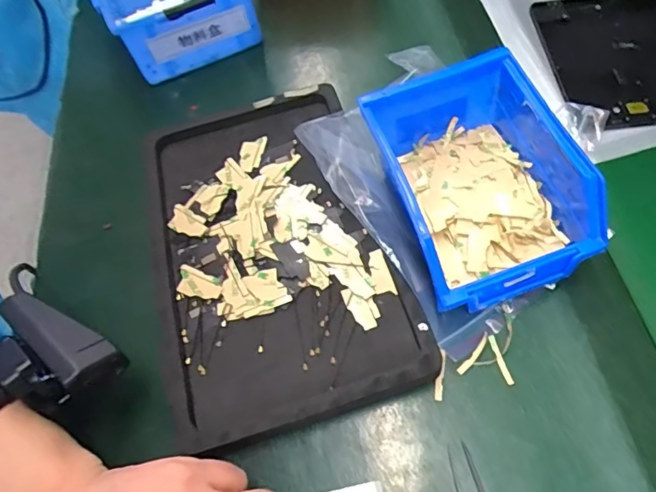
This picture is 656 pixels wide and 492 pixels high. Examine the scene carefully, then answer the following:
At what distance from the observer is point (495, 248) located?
31.3cm

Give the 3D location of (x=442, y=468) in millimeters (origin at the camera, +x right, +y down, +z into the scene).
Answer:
(63, 122, 275)

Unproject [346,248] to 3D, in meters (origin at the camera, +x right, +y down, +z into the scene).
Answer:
(0.013, 0.002, 0.341)

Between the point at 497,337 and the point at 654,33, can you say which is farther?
the point at 654,33

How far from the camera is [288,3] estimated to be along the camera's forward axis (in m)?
0.547

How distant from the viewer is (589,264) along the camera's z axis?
31.8 centimetres

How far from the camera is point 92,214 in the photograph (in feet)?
1.331

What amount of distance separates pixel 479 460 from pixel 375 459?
5.7 cm

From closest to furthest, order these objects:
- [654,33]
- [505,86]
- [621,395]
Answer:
[621,395] → [505,86] → [654,33]

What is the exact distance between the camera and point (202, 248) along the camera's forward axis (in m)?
0.361

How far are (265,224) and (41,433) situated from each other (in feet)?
0.568

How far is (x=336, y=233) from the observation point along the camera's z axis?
349 millimetres

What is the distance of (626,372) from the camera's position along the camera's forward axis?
0.286 meters

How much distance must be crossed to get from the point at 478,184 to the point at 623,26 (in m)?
0.261

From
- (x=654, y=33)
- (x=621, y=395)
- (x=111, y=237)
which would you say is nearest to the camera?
(x=621, y=395)

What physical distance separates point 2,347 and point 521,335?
285mm

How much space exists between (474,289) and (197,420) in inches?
6.85

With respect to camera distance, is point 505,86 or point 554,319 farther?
point 505,86

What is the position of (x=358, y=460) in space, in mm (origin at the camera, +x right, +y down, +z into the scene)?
(17, 121, 287)

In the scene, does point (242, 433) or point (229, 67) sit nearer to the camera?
point (242, 433)

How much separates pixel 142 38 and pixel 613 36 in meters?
0.417

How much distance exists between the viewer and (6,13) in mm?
847

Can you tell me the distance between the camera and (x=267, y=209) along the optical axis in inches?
14.37
